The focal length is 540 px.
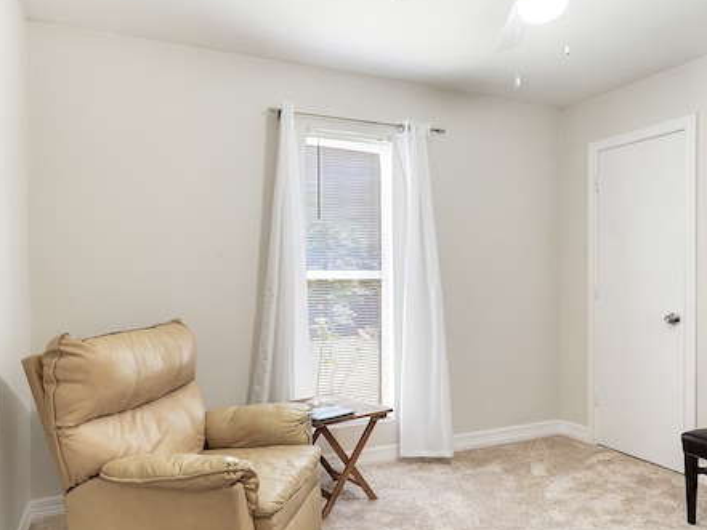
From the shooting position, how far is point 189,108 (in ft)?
10.2

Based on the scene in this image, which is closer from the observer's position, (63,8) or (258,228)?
(63,8)

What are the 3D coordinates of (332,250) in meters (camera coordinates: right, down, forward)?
(-0.13, -0.09, 3.47)

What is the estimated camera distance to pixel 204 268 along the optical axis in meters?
3.11

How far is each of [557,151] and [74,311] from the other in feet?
11.7

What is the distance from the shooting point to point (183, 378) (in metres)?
2.52

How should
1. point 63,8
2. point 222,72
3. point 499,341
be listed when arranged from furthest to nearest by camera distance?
point 499,341
point 222,72
point 63,8

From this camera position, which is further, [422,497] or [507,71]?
[507,71]

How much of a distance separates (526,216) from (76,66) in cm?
311

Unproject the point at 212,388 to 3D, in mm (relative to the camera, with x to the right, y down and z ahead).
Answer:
(-816, 716, 3081)

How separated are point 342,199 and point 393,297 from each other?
73 cm

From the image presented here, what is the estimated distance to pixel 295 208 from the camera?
10.4ft

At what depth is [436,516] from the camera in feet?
8.77

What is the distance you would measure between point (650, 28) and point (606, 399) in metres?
2.39

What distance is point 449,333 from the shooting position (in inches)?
150

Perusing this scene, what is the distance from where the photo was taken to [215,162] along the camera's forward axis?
3.16 meters

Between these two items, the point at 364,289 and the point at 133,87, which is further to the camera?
the point at 364,289

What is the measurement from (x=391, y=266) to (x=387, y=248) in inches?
4.8

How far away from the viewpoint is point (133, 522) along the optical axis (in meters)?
1.77

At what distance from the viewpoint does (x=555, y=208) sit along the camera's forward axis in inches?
167

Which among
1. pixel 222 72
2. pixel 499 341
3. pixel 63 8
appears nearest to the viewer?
pixel 63 8

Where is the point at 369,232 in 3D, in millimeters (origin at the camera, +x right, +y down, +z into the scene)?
(106, -209, 3590)

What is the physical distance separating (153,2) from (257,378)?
78.7 inches
